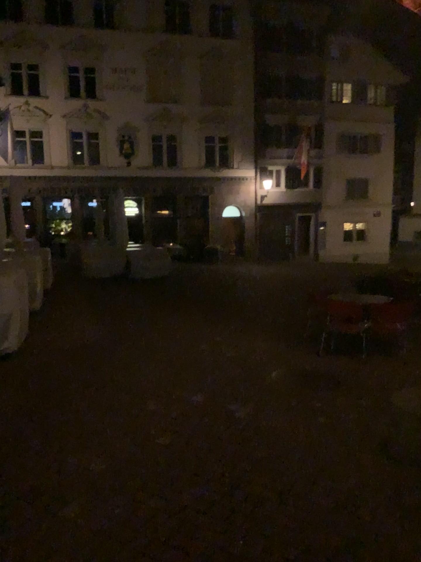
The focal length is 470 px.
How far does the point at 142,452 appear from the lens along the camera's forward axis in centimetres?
318

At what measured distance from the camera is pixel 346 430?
3.72m

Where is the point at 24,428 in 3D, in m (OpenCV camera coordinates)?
(-1.37, 1.13, 3.46)

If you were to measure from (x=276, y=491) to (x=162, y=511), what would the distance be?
2.30 ft

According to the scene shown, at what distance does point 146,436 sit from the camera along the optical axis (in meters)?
3.42

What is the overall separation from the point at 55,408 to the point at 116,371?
1.06 meters

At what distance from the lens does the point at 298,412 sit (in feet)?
13.2

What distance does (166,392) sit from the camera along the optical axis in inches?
171

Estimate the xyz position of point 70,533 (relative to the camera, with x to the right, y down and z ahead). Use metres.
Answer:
(-0.69, 1.28, 2.32)

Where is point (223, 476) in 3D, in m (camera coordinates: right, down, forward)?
(0.09, 1.26, 2.93)

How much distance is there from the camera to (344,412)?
407cm

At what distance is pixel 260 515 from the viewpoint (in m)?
2.54

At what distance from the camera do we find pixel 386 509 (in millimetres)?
2672

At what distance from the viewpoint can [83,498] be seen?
2.61 m
